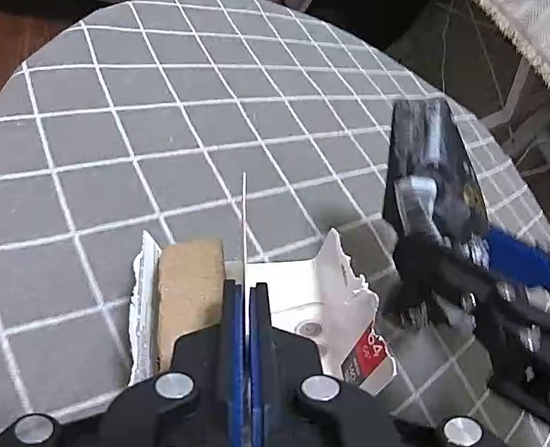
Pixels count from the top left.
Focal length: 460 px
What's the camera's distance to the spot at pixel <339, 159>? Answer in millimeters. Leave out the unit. 293
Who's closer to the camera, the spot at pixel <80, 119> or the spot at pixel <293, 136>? spot at pixel <80, 119>
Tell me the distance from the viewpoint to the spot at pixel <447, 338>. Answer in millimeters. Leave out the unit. 252
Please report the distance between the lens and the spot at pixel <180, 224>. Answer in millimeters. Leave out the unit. 203
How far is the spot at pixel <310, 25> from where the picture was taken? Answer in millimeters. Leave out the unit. 393
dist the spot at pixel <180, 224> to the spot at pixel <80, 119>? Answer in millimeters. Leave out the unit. 72
